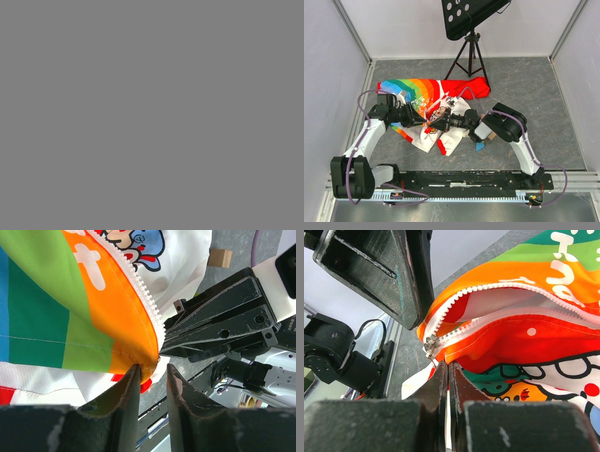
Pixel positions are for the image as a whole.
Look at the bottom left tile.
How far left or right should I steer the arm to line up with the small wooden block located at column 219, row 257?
11.8 cm right
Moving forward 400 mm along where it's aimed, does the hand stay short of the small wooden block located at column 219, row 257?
no
